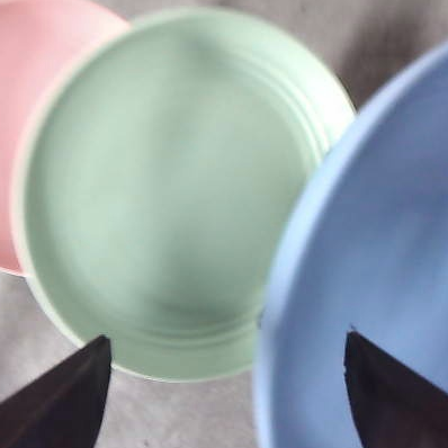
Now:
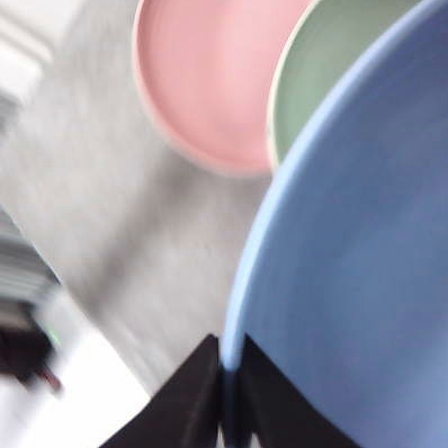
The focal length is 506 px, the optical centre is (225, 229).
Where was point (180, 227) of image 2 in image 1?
[40, 335]
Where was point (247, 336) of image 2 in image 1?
on the gripper
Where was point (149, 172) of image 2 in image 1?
[3, 274]
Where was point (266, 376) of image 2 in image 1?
on the gripper
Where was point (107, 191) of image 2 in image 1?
out of view
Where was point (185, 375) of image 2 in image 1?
on the gripper
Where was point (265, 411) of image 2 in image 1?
on the gripper
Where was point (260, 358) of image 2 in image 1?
on the gripper
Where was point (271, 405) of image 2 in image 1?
on the gripper
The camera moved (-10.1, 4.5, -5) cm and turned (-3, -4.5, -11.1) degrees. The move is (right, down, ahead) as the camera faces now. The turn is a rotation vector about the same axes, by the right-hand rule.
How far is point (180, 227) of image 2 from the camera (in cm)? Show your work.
Same point in image 1: (40, 335)
Lens distortion: small
Without the rotation = (40, 335) rotated by (3, 4.5, 11.1) degrees = (71, 273)
Shift in x = 71 - 180 = -109 px
Pixels from centre = 71 - 225 = -154 px
Depth = (focal length × move right - pixels from centre × move ahead) / shift = (506 × (-10.1) - (-154) × (-5)) / (-109) = (-5110.6 - 770) / (-109) = -5880.6 / (-109) = 54.0 cm
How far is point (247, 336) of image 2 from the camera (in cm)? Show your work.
Same point in image 1: it moves with the camera, so can't triangulate
Depth by eye ≈ 11.5 cm
